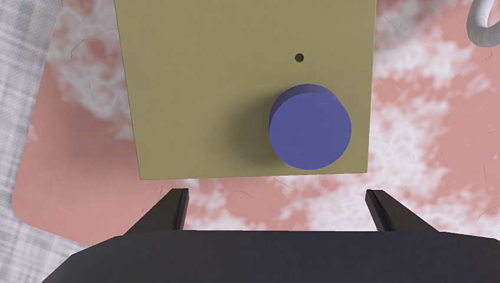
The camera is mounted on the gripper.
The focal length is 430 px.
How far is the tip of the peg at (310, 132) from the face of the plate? 18 mm.
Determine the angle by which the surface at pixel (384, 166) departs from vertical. 90°.
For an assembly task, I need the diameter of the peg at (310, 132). 39 mm.
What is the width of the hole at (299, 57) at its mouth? 5 mm.
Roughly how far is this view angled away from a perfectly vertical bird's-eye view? 20°.
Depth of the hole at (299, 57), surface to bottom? 5 mm.
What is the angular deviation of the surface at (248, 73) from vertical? 90°.
